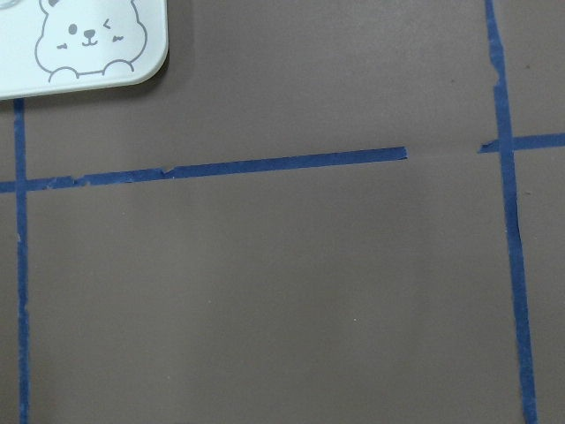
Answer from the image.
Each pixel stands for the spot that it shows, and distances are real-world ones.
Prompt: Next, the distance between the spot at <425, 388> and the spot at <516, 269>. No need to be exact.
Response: That's roughly 4 inches.

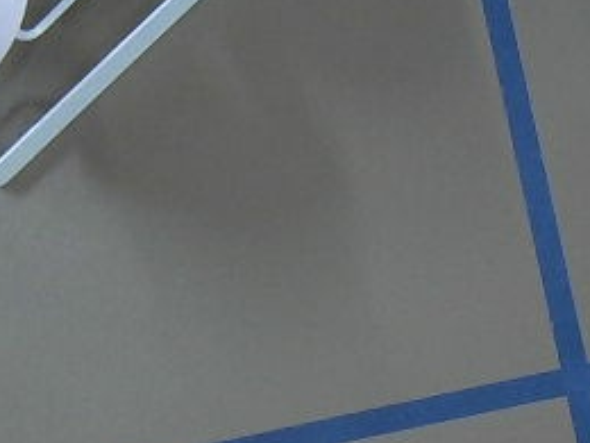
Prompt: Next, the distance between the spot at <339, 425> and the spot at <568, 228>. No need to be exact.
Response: That's roughly 4 inches.

